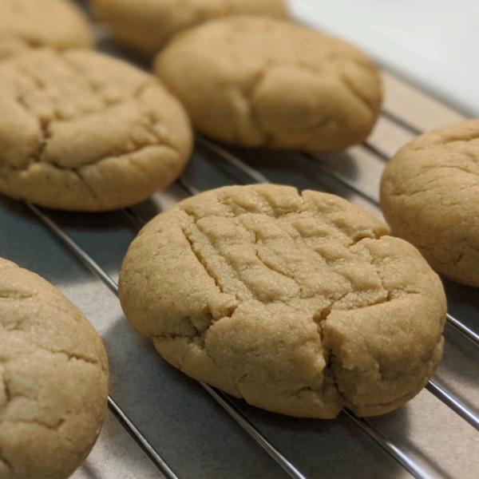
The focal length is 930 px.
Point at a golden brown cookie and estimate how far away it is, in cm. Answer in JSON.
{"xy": [287, 300], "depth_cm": 16.5}
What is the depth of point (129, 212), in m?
0.218
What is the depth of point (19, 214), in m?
0.212
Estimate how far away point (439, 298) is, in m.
0.171
